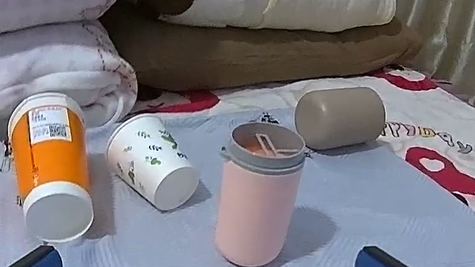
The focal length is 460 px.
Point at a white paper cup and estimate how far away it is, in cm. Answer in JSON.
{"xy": [153, 161], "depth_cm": 43.4}
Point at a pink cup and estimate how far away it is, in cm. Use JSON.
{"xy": [256, 197], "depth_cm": 34.9}
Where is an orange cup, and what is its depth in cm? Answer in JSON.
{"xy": [51, 172], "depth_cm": 37.5}
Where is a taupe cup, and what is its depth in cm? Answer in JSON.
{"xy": [339, 118], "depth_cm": 56.0}
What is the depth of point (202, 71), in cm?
72.9
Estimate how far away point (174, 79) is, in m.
0.722
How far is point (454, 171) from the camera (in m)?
0.631
